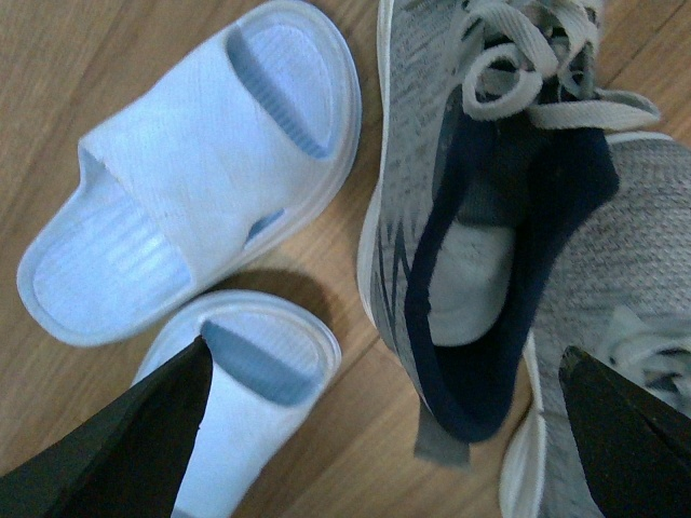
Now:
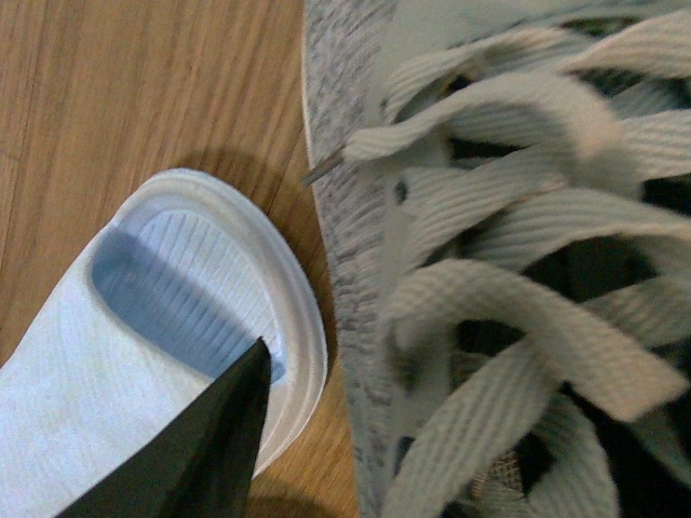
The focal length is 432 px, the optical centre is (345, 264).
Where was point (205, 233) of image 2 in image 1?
[302, 47]
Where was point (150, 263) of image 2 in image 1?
[248, 64]
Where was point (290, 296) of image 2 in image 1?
[348, 100]
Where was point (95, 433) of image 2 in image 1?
[210, 150]
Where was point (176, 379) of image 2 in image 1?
[270, 130]
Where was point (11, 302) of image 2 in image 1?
[98, 81]
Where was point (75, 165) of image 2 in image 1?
out of view
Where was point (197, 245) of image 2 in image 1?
[292, 55]
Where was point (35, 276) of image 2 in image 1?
[127, 64]
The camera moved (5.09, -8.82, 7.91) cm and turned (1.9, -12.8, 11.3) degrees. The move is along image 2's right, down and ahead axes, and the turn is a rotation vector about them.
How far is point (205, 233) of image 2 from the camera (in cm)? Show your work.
Match in image 1: (302, 47)
Lens distortion: small
Corrected for the turn = (302, 47) rotated by (-1.9, 12.8, -11.3) degrees = (359, 69)
Parallax in y = 69 − 233 = -164 px
Pixels from centre = 69 − 264 = -195 px
Depth = (focal length × move down − pixels from centre × move ahead) / parallax = (432 × (-8.82) − (-195) × 7.91) / (-164) = (-3810.24 − (-1542.45)) / (-164) = -2267.79 / (-164) = 13.8 cm
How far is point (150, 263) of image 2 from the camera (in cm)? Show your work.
Match in image 1: (248, 64)
Lens distortion: small
Corrected for the turn = (248, 64) rotated by (-1.9, 12.8, -11.3) degrees = (312, 100)
Parallax in y = 100 − 263 = -163 px
Pixels from centre = 100 − 264 = -164 px
Depth = (focal length × move down − pixels from centre × move ahead) / parallax = (432 × (-8.82) − (-164) × 7.91) / (-163) = (-3810.24 − (-1297.24)) / (-163) = -2513 / (-163) = 15.4 cm
